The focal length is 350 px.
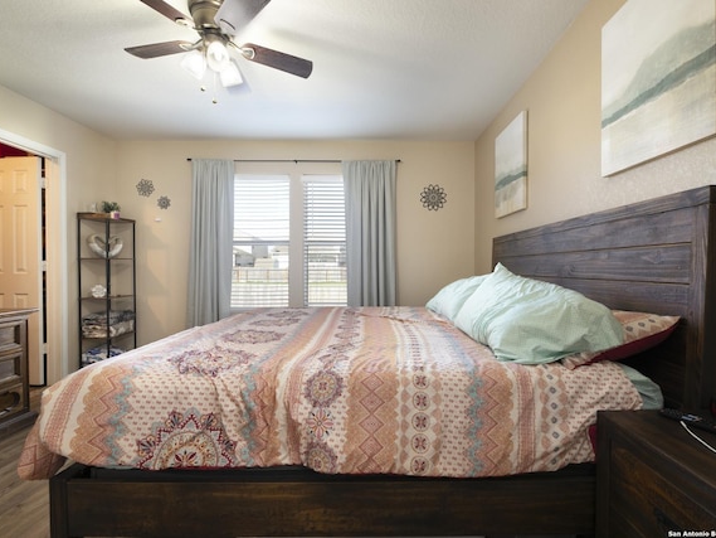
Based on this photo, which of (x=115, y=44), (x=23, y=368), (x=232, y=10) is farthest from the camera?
(x=23, y=368)

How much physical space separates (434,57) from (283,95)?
1.23 metres

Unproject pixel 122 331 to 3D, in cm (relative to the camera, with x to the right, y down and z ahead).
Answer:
(-243, 65, 373)

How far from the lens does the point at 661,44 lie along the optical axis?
4.20ft

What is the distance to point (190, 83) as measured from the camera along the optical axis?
269cm

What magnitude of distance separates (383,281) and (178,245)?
2.31 metres

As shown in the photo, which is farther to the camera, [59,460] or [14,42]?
[14,42]

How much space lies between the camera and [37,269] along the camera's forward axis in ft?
11.0

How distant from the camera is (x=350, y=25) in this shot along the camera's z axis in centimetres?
199

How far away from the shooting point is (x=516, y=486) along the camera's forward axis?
115 cm

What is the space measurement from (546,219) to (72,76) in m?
3.49

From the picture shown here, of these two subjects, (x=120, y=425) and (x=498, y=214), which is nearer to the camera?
(x=120, y=425)

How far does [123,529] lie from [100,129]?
3817 millimetres

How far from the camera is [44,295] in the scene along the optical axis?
3.39 m

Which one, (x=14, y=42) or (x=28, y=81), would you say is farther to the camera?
(x=28, y=81)

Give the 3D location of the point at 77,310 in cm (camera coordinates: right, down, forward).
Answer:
(-275, 41, 355)

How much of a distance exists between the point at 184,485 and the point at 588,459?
1364 mm

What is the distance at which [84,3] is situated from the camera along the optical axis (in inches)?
73.7

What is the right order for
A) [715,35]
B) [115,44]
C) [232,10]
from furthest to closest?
[115,44], [232,10], [715,35]

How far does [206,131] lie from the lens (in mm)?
3634

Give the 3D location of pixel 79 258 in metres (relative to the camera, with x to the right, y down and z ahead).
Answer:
(-2.69, -0.10, 3.51)

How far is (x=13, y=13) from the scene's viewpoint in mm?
1970

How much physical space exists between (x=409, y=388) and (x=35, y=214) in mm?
3908
